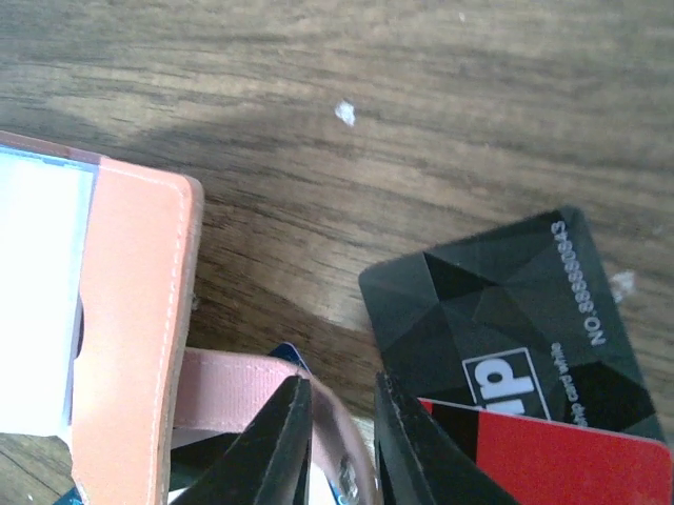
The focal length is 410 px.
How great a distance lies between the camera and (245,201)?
0.12 metres

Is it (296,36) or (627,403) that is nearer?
(627,403)

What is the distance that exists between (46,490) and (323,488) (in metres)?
0.12

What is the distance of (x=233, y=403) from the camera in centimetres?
11.2

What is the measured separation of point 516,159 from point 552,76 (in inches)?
0.77

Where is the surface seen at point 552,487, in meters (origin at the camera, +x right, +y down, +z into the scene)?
(0.048, 0.052, 0.090)

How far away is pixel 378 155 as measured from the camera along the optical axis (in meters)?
0.11

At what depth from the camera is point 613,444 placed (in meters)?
0.09

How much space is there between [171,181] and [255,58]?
0.05m

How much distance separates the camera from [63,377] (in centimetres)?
13.1

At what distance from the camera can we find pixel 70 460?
0.15m

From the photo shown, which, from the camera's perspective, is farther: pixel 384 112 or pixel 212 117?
pixel 212 117

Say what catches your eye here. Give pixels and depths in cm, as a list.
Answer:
- red card [558, 458]: 9.0 cm
- black card [495, 305]: 9.5 cm

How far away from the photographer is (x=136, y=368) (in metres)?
0.10

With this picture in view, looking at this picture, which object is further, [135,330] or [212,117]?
[212,117]

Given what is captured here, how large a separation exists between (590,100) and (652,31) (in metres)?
0.02

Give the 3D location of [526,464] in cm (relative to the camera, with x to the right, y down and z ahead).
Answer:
(4.3, 4.8, 9.2)

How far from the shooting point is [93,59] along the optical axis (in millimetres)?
145
